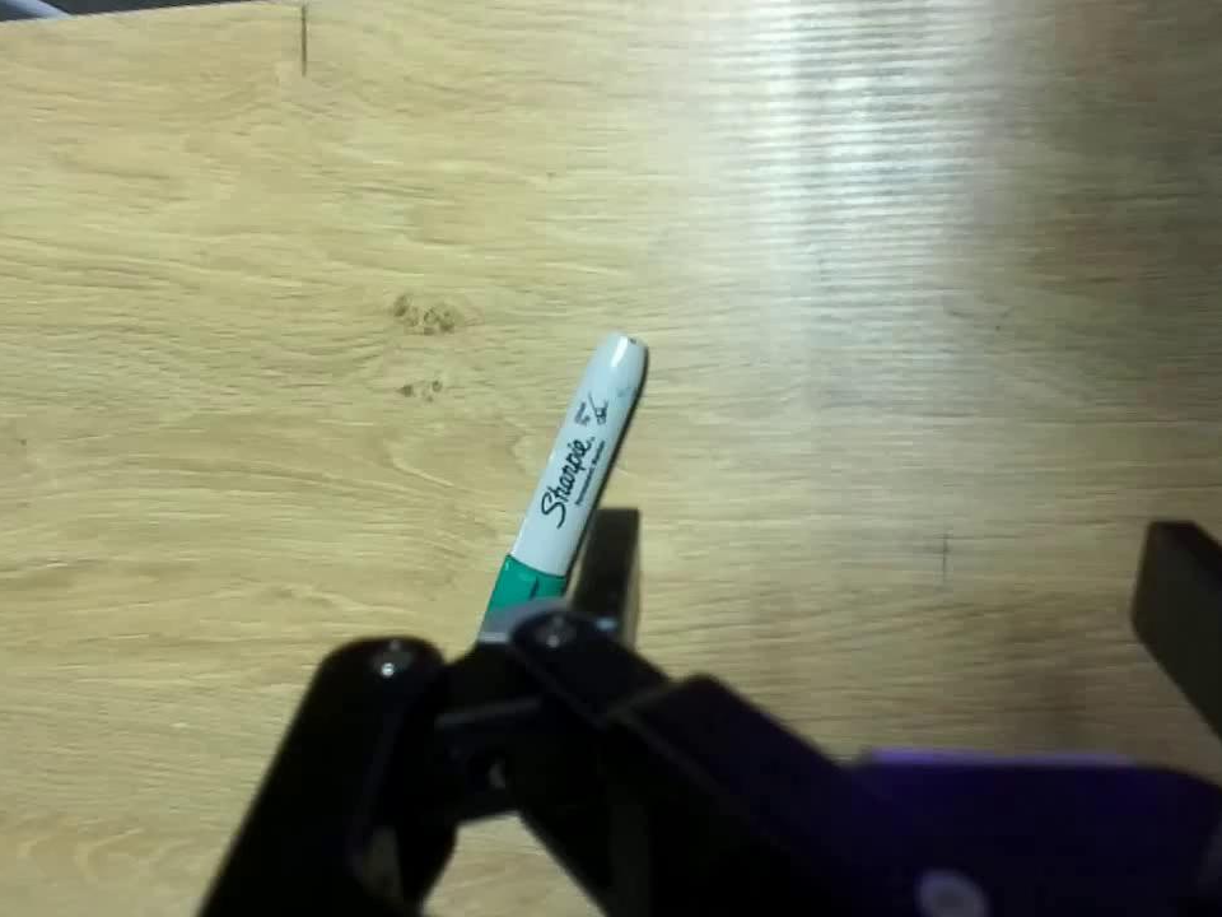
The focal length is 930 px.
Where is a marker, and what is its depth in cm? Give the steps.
Location: (532, 577)
Opposite edges: (523, 601), (629, 337)
Apparent size = √((629 - 523)² + (601 - 337)²) = 284 px
Actual size ≈ 10.0 cm
Depth = focal length · actual size / apparent size = 930 · 10.0 / 284 = 32.7 cm
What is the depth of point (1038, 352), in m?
0.305
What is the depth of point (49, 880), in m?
0.380
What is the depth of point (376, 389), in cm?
34.5
